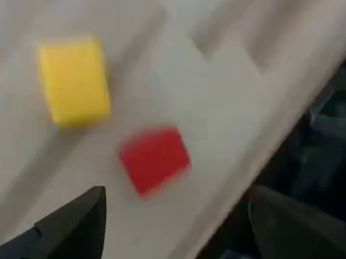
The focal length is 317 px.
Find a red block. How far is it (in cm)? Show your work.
Position in the image: (155, 160)
Edge pixels: (127, 172), (182, 144)
Apparent size = sqrt((182 - 127)**2 + (172 - 144)**2) = 62 px
Actual size ~ 3.7 cm
Distance = focal length * actual size / apparent size = 317 * 3.7 / 62 = 18.9 cm
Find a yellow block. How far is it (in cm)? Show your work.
Position in the image: (73, 80)
Edge pixels: (43, 88), (107, 77)
Apparent size = sqrt((107 - 43)**2 + (88 - 77)**2) = 65 px
Actual size ~ 3.1 cm
Distance = focal length * actual size / apparent size = 317 * 3.1 / 65 = 15.1 cm
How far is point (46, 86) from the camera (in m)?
0.150
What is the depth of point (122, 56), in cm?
18.1
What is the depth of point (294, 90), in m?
0.247
